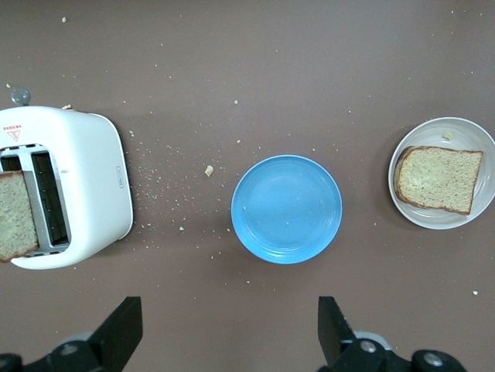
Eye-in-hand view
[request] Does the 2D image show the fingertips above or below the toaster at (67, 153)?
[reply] below
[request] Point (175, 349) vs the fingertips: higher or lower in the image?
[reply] lower
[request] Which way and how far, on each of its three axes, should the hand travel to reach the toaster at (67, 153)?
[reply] left 22.9 centimetres; up 9.0 centimetres; forward 23.3 centimetres
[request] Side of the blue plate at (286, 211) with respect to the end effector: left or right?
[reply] right
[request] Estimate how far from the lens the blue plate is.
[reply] approximately 55.1 centimetres
